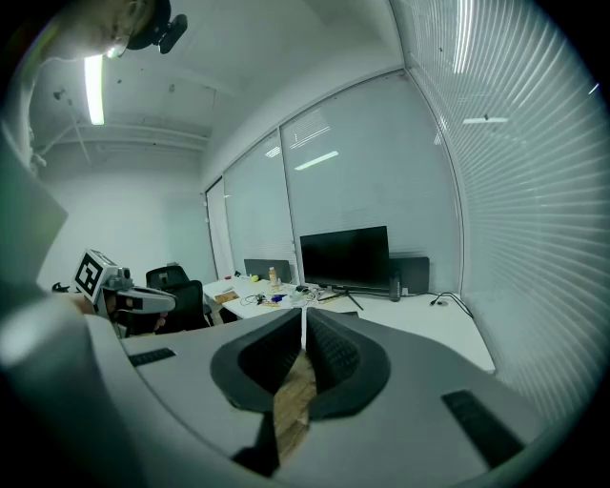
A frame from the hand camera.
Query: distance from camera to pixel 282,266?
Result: 137.0 cm.
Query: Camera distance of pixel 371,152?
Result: 84.5 cm.
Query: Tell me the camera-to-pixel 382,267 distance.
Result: 72.3 cm.
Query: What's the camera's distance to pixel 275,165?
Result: 134.7 cm.
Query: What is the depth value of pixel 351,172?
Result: 94.7 cm.
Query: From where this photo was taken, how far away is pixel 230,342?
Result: 5.2 cm.
